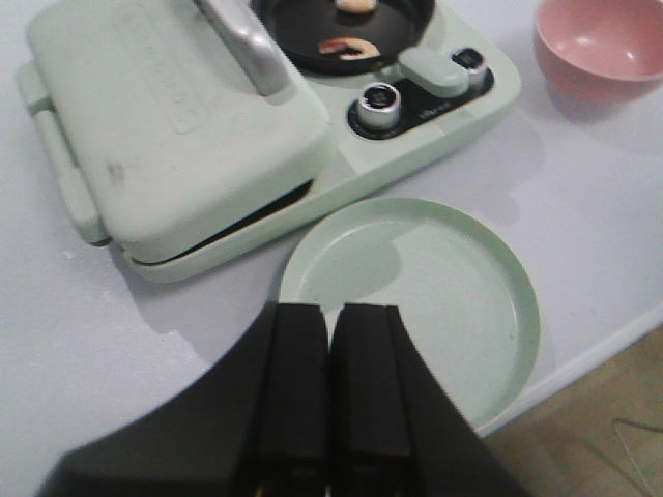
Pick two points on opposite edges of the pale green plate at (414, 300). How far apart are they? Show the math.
True span ≈ 18.1 cm
Edge pixels: (320, 222), (535, 363)
Span in the image = √((535 − 320)² + (363 − 222)²) = 257 px
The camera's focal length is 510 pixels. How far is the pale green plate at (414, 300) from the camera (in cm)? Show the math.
Depth = focal length × true span ÷ span in the image = 510 × 18.1 ÷ 257 = 35.9 cm
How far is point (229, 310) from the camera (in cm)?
38.6
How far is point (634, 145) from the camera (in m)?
0.462
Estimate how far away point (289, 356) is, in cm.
9.4
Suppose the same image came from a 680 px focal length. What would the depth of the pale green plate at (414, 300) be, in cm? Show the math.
Depth = focal length × true span ÷ span in the image = 680 × 18.1 ÷ 257 = 47.9 cm
